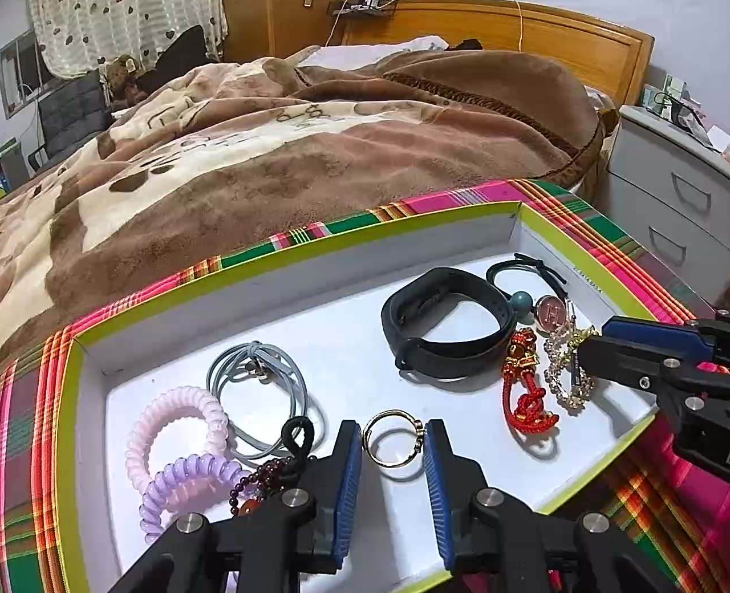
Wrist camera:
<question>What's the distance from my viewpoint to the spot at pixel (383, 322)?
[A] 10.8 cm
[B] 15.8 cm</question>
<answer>B</answer>
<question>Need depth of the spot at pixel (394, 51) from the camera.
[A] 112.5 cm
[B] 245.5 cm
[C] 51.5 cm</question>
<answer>A</answer>
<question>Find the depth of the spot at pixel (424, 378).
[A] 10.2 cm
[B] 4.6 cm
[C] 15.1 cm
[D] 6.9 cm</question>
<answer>C</answer>
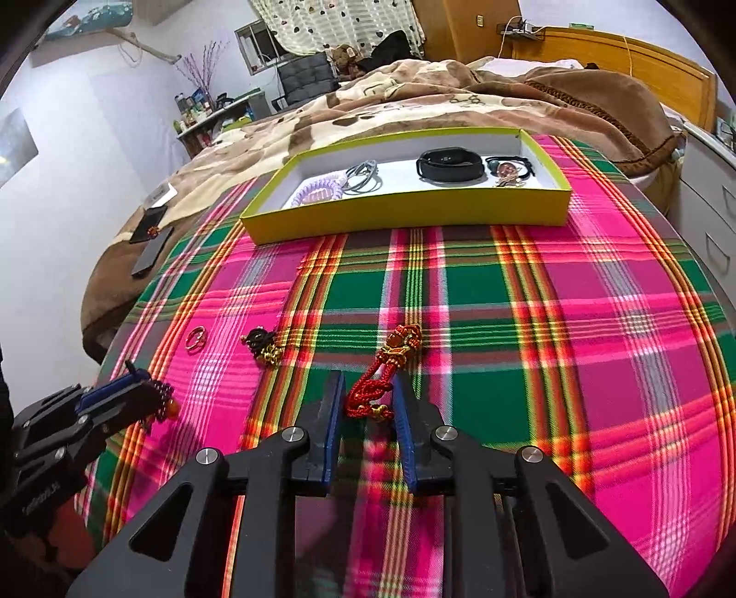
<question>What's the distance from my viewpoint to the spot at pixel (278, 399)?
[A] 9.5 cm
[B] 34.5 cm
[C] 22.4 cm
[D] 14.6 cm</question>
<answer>D</answer>
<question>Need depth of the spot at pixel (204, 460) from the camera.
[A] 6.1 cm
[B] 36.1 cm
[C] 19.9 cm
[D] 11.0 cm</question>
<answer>A</answer>
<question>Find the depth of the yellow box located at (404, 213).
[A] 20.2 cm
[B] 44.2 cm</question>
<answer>A</answer>
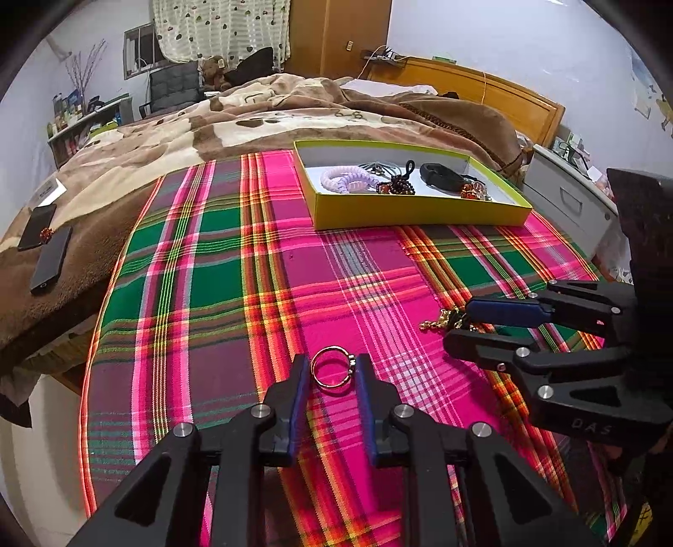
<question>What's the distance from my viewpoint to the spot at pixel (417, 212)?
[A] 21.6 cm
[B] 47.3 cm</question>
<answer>A</answer>
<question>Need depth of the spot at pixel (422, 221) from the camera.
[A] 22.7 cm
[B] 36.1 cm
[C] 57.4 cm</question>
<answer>A</answer>
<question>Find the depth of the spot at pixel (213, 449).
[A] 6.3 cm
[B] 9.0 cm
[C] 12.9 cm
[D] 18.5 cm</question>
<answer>A</answer>
